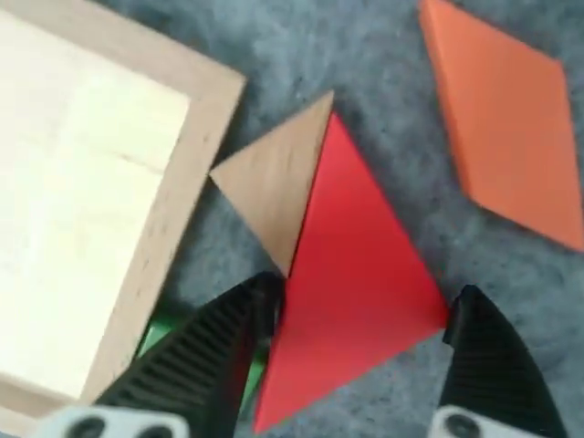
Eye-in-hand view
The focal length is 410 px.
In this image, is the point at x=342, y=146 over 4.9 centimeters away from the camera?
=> Yes.
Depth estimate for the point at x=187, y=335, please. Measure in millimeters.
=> Depth: 96 millimeters.
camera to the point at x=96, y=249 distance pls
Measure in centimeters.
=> About 11.4 centimeters.
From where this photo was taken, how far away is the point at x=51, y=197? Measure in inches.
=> Approximately 4.3 inches.
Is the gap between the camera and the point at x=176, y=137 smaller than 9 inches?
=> Yes.
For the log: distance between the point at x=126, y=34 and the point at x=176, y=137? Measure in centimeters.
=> Looks like 2.5 centimeters.
